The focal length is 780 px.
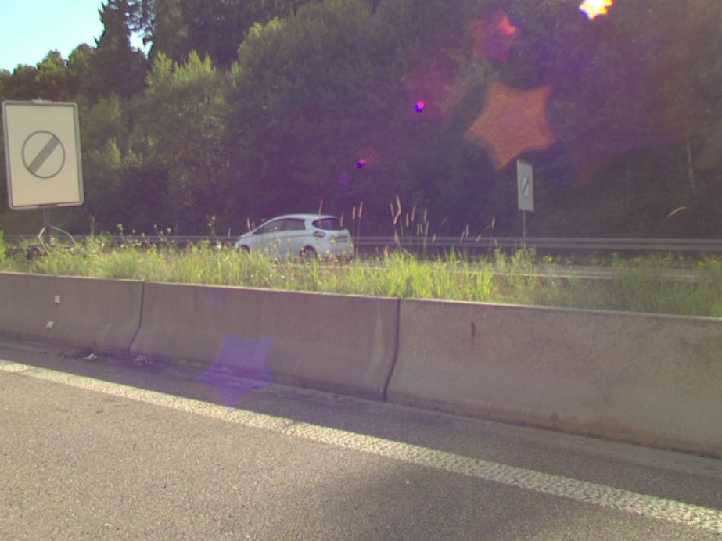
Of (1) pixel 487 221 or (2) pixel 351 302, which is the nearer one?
(2) pixel 351 302

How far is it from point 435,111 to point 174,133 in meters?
14.9

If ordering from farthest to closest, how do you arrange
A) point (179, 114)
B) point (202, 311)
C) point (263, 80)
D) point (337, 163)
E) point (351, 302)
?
point (179, 114) > point (263, 80) > point (337, 163) > point (202, 311) > point (351, 302)

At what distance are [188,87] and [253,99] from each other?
4982mm

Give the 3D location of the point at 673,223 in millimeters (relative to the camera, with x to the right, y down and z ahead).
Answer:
(10188, -1548, 26732)

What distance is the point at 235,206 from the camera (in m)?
38.4

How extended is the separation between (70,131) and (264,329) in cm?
640

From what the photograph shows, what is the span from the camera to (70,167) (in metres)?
12.1

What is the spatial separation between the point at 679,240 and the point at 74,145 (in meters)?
20.5

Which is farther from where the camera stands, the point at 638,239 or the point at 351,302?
the point at 638,239

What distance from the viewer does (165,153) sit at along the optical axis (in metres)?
40.3

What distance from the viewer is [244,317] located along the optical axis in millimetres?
7832

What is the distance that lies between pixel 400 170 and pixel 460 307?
990 inches

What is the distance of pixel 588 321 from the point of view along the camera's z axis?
5.81 meters

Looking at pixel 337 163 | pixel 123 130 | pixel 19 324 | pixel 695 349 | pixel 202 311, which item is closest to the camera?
pixel 695 349

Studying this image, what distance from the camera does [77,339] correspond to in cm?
921

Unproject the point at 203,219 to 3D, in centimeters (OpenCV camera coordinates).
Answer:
(-846, -267, 4119)

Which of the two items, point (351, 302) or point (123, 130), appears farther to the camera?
point (123, 130)

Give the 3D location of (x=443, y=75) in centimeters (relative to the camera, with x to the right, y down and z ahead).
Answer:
(331, -770, 3164)

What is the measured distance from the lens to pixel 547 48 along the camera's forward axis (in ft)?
87.0

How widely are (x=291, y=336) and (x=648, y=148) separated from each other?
22.1 metres

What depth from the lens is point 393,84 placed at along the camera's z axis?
30.4 metres

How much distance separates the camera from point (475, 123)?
2766 cm
